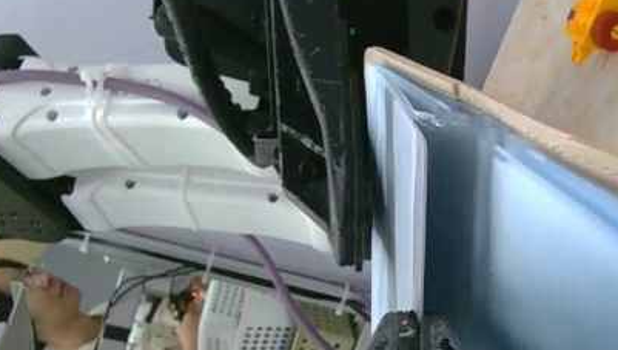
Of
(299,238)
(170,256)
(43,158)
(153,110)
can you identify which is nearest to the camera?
(153,110)

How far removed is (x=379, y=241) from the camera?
0.189 meters

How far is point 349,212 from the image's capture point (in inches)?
7.42

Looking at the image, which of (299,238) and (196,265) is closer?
(299,238)

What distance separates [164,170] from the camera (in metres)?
0.472

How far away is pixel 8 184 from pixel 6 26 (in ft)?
1.143

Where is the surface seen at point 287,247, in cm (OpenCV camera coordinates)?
(-2.3, 8.9, 82.8)

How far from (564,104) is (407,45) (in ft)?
1.086

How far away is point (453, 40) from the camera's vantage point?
0.704ft

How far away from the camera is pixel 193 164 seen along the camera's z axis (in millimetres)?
431

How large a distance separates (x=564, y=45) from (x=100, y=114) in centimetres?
36.0

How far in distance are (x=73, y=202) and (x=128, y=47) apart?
1.003 ft

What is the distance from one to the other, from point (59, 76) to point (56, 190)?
8.1 cm

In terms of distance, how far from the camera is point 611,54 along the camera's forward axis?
0.460 meters

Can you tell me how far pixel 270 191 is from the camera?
46.9 cm

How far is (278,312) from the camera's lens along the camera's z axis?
3.018 ft

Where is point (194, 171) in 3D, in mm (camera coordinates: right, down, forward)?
(-74, -1, 472)

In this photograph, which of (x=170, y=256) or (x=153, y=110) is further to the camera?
(x=170, y=256)

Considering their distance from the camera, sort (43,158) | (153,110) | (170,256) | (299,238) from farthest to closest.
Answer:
(170,256) > (299,238) > (43,158) > (153,110)

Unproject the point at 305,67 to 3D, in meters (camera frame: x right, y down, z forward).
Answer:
(0.000, -0.032, 0.208)

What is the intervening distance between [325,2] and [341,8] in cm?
1.4

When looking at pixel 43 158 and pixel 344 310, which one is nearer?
pixel 43 158

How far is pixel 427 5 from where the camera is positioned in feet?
0.711
